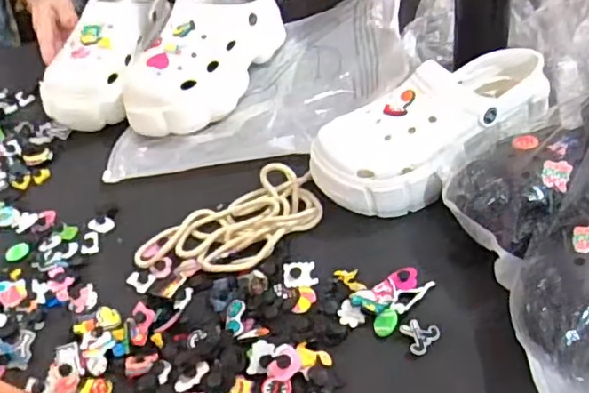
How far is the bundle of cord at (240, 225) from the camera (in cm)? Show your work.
Endpoints: (136, 266), (291, 168)
Real size ~ 18.4 cm
Size in the image = sqrt((291 - 136)**2 + (266 - 168)**2) = 183 px
Focal length ~ 570 px
Depth = focal length * real size / size in the image = 570 * 18.4 / 183 = 57.3 cm
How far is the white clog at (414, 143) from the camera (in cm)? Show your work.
Endpoints: (326, 195), (543, 57)
Real size ~ 25.1 cm
Size in the image = sqrt((543 - 326)**2 + (195 - 57)**2) = 257 px
Depth = focal length * real size / size in the image = 570 * 25.1 / 257 = 55.7 cm
